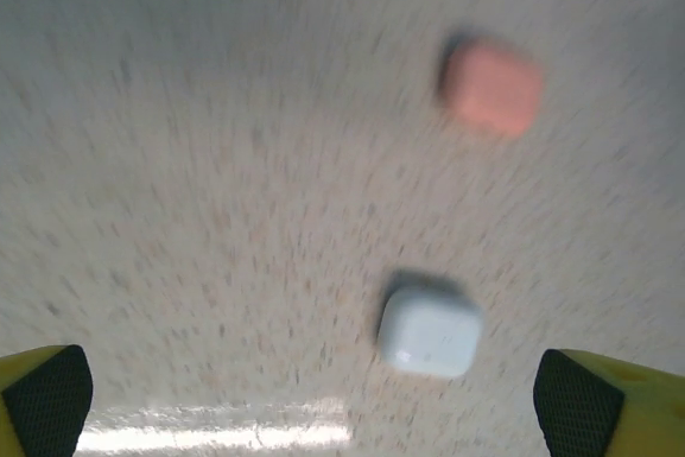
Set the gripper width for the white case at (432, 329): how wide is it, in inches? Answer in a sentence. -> To grasp the white case at (432, 329), the gripper must open about 2.1 in.
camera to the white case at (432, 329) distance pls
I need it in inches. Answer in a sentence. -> The white case at (432, 329) appears at a camera distance of 9.4 in.
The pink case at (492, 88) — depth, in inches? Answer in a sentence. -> In camera coordinates, the pink case at (492, 88) has a depth of 9.7 in.
